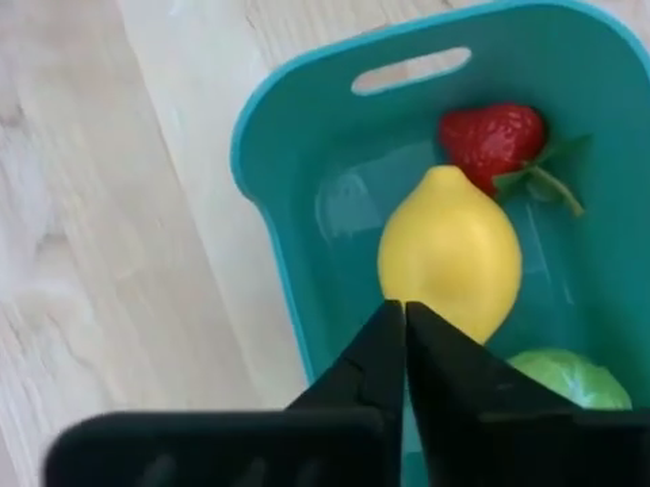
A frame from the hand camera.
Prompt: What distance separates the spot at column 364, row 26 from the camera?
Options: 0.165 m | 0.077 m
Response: 0.165 m

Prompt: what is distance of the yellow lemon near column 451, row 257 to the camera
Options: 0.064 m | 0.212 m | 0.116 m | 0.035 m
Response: 0.116 m

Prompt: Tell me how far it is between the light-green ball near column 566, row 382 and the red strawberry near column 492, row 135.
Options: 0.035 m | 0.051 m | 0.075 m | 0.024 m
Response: 0.075 m

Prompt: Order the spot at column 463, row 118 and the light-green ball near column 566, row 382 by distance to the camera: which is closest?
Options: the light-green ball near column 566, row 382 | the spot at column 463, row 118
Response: the light-green ball near column 566, row 382

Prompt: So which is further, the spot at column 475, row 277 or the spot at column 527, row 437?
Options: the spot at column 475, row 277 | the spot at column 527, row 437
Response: the spot at column 475, row 277

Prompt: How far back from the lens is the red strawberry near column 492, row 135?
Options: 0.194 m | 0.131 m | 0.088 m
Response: 0.131 m

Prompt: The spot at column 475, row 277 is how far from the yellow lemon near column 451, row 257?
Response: 0.009 m

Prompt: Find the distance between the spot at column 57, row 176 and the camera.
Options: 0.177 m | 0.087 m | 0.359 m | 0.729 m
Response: 0.177 m

